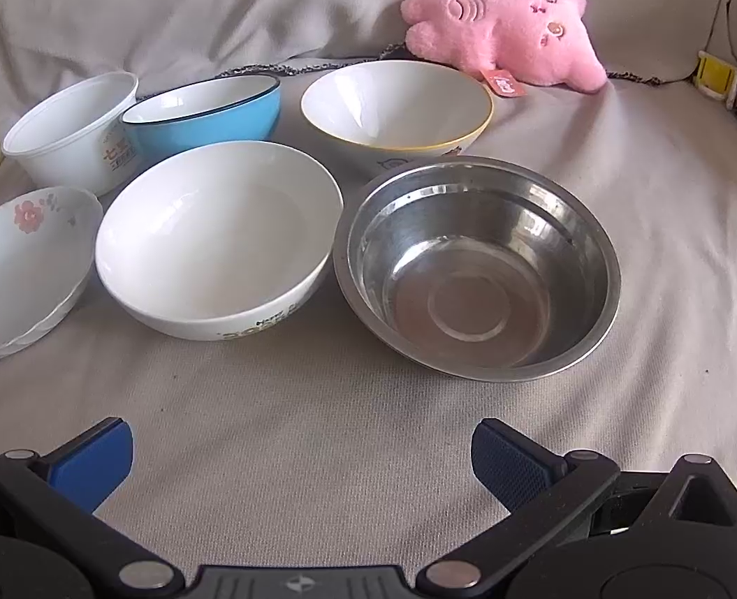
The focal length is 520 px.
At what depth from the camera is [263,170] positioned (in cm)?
36.2

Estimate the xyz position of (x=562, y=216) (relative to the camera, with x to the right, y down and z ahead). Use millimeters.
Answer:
(129, -54, 325)

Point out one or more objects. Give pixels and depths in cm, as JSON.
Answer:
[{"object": "sofa", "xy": [712, 218], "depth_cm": 40.0}, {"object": "yellow-rimmed bowl", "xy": [397, 114], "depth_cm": 44.7}, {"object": "pink plush toy", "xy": [509, 26], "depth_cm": 52.3}, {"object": "steel bowl", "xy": [478, 267], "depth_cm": 35.5}]

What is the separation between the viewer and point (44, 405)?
11.60 inches

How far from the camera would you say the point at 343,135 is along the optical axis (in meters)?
0.42

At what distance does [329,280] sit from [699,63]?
2.247ft

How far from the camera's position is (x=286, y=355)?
1.057 feet

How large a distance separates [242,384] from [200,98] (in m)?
0.29

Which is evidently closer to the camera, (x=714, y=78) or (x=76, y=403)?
(x=76, y=403)

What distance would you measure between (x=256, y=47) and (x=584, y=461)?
63.4 centimetres

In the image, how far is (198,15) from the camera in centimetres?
56.3

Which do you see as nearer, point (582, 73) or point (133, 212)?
point (133, 212)

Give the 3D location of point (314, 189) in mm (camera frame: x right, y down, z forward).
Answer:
(-36, -74, 343)

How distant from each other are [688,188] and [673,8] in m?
0.38

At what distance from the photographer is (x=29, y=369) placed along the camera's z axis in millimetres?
313

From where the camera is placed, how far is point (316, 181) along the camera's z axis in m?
0.34

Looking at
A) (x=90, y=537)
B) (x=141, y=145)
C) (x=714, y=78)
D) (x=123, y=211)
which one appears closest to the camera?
(x=90, y=537)

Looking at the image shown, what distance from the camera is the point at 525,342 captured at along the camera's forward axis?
32.1 centimetres
